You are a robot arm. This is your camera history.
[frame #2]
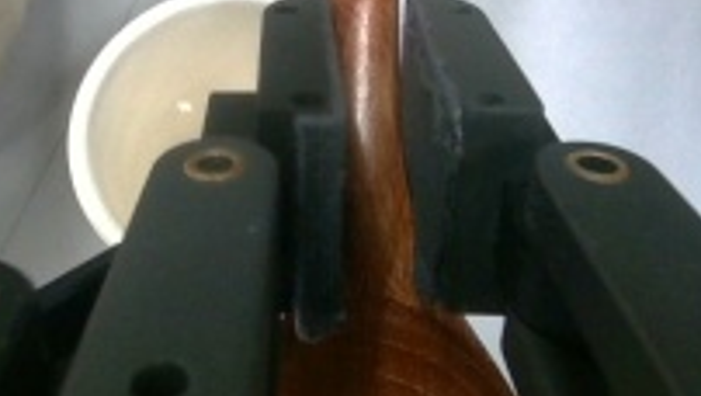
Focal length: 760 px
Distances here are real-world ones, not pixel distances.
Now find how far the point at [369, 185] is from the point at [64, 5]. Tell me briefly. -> Approximately 17.1 cm.
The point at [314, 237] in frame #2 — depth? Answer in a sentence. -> That's 8.9 cm.
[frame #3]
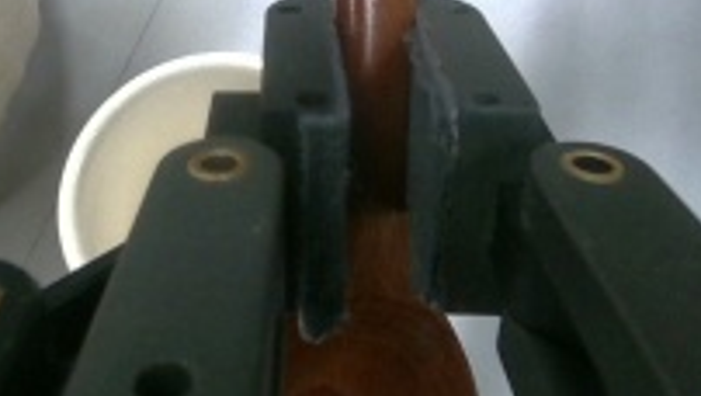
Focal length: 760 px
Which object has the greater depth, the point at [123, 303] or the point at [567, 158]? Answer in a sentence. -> That would be the point at [567, 158].
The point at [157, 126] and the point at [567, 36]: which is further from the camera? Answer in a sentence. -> I think the point at [567, 36].
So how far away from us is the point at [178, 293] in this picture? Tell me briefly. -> Maybe 6.3 cm.
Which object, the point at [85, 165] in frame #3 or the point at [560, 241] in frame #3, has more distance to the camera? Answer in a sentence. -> The farther one is the point at [85, 165] in frame #3.
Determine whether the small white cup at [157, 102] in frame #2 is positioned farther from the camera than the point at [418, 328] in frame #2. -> yes
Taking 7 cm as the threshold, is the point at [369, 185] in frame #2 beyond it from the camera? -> yes
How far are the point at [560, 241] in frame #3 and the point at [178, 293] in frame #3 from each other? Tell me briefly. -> Roughly 3.6 cm in a straight line.
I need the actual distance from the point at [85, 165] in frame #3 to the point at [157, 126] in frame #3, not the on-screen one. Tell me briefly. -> About 1.9 cm.
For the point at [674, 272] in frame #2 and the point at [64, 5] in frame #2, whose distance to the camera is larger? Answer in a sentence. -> My answer is the point at [64, 5] in frame #2.
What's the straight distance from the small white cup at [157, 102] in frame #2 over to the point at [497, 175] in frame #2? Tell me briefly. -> Somewhere around 9.8 cm.
